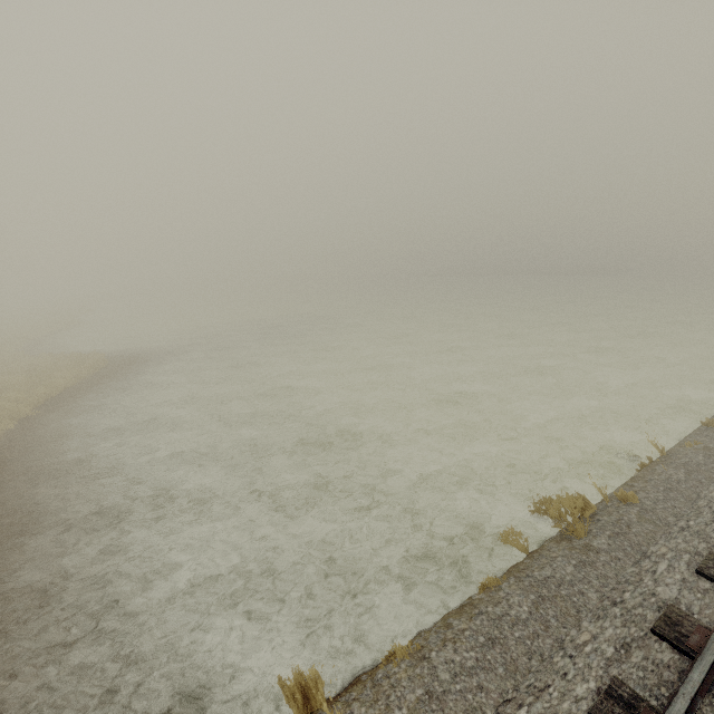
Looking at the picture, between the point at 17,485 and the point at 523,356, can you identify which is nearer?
the point at 17,485

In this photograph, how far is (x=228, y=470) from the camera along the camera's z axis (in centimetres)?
961

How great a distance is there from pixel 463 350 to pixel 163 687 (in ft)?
62.9

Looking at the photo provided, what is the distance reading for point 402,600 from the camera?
5832 mm

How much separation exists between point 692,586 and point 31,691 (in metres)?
8.74

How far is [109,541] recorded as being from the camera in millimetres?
7188

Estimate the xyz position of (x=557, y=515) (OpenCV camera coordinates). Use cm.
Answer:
(332, 264, 592)

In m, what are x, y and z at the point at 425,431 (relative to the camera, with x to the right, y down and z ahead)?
(2.23, 2.41, 11.59)

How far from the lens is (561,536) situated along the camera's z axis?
19.8 feet

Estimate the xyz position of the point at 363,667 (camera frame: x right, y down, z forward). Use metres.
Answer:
(0.08, 4.20, 4.82)

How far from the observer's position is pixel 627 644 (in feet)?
13.3

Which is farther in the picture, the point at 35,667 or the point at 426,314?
the point at 426,314

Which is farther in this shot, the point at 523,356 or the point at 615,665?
the point at 523,356

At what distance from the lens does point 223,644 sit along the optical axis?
17.1 feet

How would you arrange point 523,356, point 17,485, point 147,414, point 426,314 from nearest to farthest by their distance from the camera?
1. point 17,485
2. point 147,414
3. point 523,356
4. point 426,314

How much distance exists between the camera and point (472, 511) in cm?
787

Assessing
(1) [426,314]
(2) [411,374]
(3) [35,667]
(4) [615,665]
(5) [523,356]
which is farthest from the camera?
(1) [426,314]

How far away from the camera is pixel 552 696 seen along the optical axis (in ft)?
12.0

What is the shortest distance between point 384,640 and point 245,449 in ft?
22.2

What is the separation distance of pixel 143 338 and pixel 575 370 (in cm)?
2948

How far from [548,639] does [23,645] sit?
7.27m
